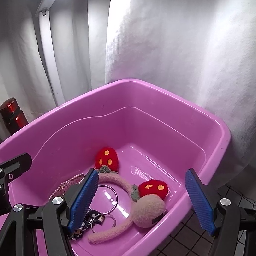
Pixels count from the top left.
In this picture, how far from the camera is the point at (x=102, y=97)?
Its depth is about 293 mm.
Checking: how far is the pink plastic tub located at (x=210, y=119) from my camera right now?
Maybe 208 mm.
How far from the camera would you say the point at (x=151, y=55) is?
Looks like 279 mm.
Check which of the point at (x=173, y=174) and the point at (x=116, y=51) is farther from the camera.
The point at (x=173, y=174) is the more distant one.
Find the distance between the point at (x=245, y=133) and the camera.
I'd estimate 167 mm.
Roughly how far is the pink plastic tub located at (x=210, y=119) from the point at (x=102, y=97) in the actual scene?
Approximately 207 mm.
